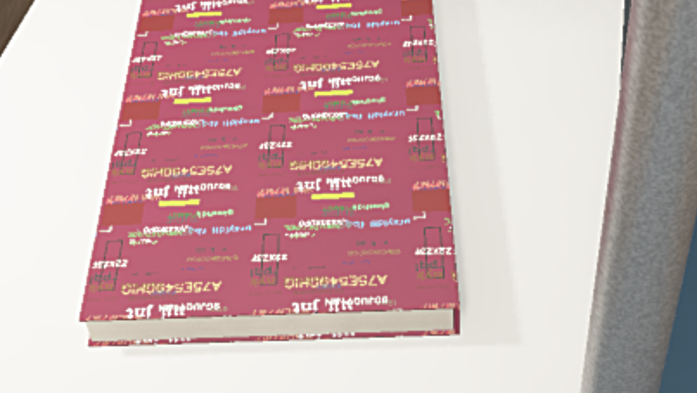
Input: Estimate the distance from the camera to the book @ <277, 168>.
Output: 507 mm
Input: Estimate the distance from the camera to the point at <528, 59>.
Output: 573 mm
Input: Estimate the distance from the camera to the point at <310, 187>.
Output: 498 mm
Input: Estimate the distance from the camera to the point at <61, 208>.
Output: 523 mm
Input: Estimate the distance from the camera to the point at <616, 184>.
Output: 284 mm
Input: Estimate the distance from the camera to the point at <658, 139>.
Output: 265 mm
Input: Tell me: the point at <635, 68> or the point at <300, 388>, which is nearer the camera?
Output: The point at <635, 68>
